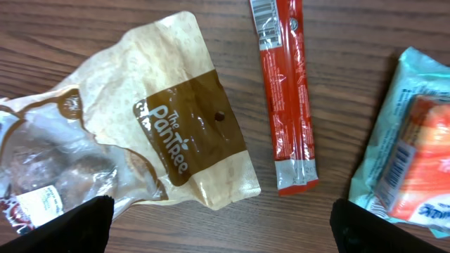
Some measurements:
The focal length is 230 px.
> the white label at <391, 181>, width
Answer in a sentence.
To grasp the white label at <391, 181>, the gripper must open about 12mm.
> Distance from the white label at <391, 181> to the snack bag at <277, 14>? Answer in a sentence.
The white label at <391, 181> lies at a distance from the snack bag at <277, 14> of about 127mm.
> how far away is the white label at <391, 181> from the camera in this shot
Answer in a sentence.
The white label at <391, 181> is at a depth of 141mm.
